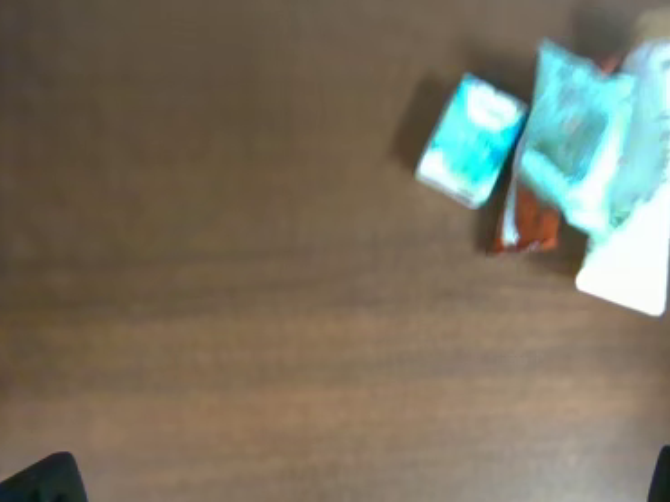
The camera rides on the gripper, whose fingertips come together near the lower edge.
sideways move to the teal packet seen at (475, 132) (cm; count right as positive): 7.2
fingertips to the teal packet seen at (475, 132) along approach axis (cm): 33.3
